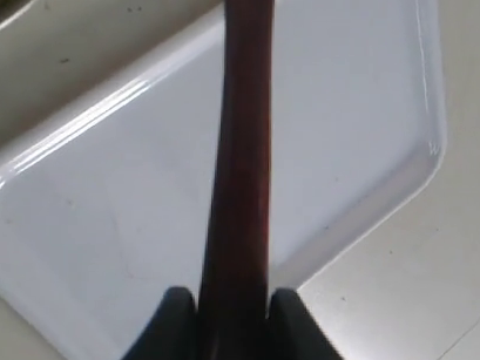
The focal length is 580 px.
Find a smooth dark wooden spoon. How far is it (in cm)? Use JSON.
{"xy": [232, 299], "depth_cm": 10.7}
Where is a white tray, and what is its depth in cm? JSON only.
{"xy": [81, 221], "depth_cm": 26.6}
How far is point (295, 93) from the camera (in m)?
0.303
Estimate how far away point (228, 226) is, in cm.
10.8
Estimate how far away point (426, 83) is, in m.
0.353
